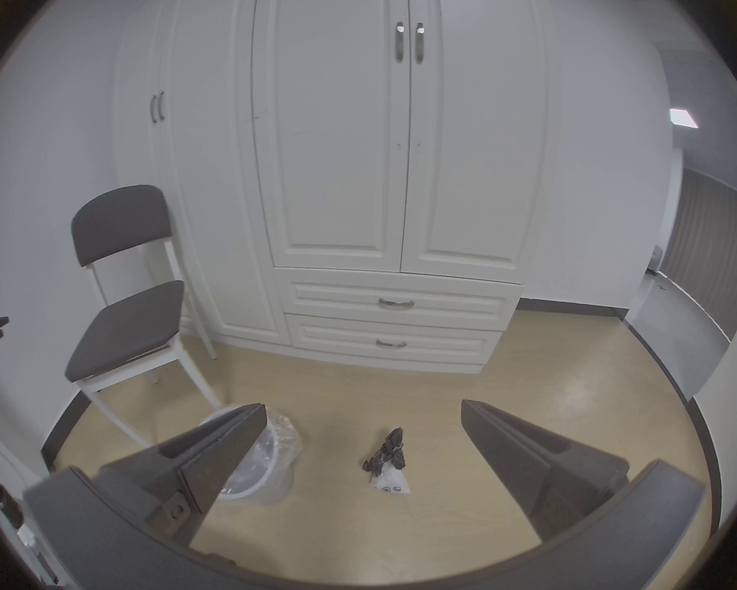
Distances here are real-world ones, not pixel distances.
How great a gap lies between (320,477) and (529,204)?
0.96m

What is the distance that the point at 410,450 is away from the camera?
0.58 metres

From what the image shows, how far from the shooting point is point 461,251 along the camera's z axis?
565mm

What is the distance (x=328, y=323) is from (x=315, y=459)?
456mm

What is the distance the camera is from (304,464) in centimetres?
52.5

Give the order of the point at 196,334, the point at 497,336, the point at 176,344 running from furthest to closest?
the point at 196,334, the point at 497,336, the point at 176,344

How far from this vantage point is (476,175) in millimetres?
456

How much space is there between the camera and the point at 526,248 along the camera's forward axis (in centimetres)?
53.0

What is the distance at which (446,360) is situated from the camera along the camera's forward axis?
2.600 ft

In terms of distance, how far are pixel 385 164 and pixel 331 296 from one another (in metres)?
0.42

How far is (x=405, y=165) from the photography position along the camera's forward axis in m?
0.47

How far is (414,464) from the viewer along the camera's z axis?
53.7 centimetres

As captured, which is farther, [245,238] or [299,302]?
[299,302]

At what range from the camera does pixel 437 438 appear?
1.993ft

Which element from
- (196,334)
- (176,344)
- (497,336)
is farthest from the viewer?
(196,334)

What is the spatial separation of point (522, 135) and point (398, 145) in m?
0.32

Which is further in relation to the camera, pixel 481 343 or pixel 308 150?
pixel 481 343

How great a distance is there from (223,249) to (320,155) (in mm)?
456

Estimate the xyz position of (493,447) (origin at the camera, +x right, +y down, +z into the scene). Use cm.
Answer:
(4.9, 5.8, 6.4)

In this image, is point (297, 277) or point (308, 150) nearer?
point (308, 150)

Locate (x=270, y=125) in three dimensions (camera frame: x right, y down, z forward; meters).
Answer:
(-0.246, -0.440, 0.428)

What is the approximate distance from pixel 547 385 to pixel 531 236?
712 mm

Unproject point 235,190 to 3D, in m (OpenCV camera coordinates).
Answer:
(-0.389, -0.311, 0.527)
